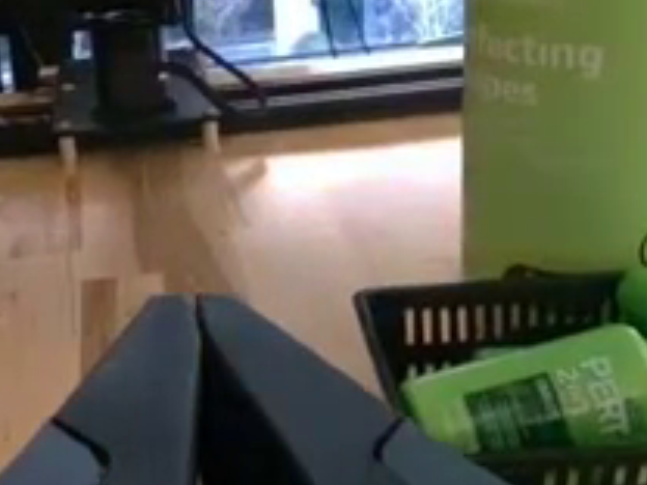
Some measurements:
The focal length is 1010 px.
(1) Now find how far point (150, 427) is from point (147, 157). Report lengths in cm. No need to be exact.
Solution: 66 cm.
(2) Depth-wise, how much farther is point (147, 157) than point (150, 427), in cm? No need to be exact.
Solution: 65 cm.
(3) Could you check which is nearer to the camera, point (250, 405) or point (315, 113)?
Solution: Point (250, 405).
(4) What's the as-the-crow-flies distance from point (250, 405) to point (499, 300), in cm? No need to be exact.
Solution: 35 cm.
